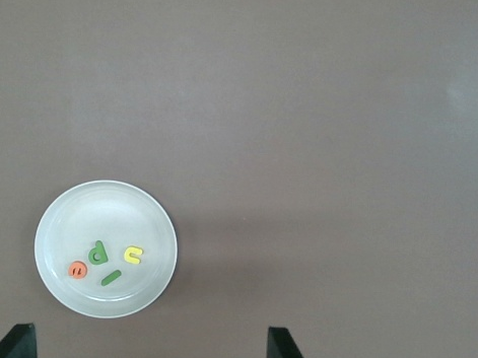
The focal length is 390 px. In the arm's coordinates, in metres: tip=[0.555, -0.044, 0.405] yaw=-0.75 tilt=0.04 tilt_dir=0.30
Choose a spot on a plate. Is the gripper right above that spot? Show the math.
Plate: at (105, 241)
Going straight down, the gripper lands at: (164, 213)
Gap right in the image ≈ -0.087 m
Gap up in the image ≈ -0.043 m
Image right, in the arm's axes = (cos(yaw), sin(yaw)) = (cos(-0.75), sin(-0.75)) = (0.732, -0.682)
Image up, in the arm's axes = (-sin(yaw), cos(yaw)) = (0.682, 0.732)
Move = gap right × image right + gap up × image up = -0.087 × (0.732, -0.682) + (-0.043) × (0.682, 0.732) = (-0.093, 0.028) m
Goal = tip + move = (0.555, -0.044) + (-0.093, 0.028) = (0.462, -0.016) m
Length of the move = √((-0.093)² + 0.028²) = 0.097 m
Lined up (within 0.02 m)? 0.097 ≥ 0.02, so no
